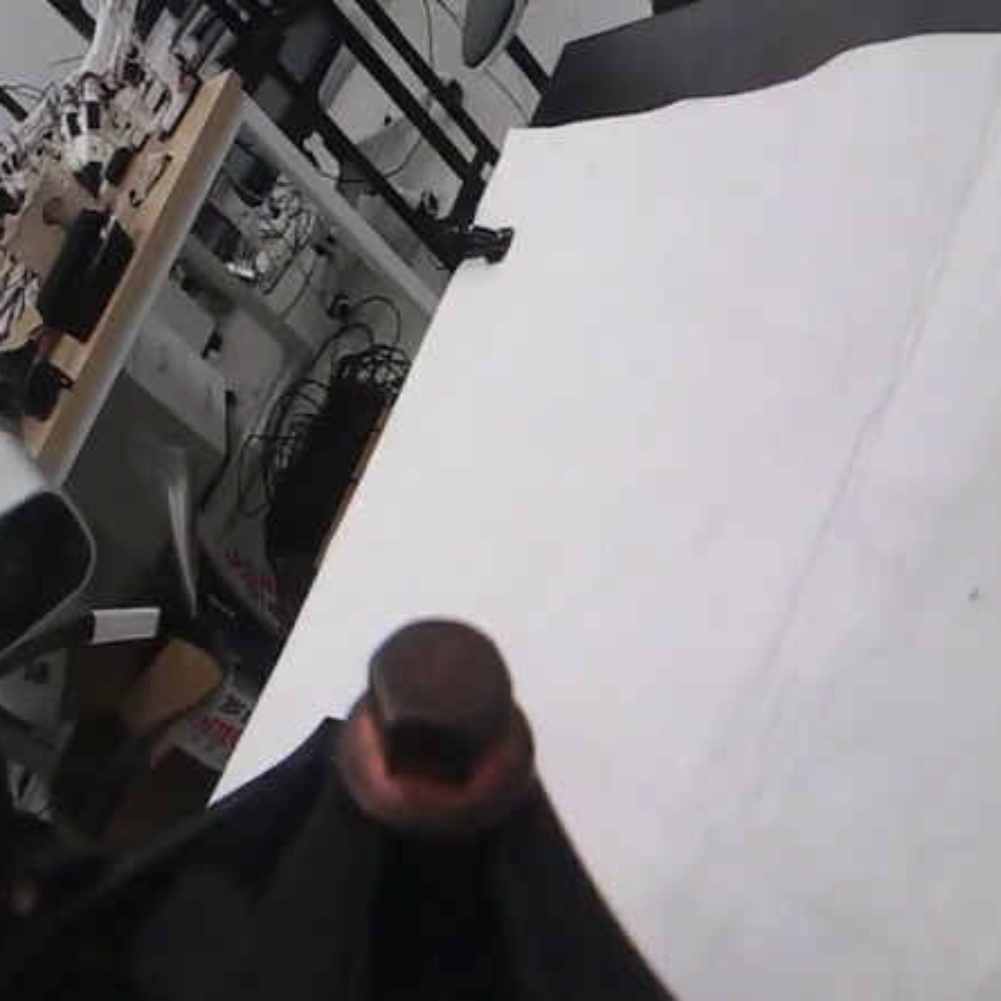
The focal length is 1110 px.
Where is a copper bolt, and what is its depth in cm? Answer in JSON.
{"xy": [435, 752], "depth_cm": 9.2}
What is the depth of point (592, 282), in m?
0.586
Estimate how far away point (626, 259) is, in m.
0.571
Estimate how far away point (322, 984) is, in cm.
8.0
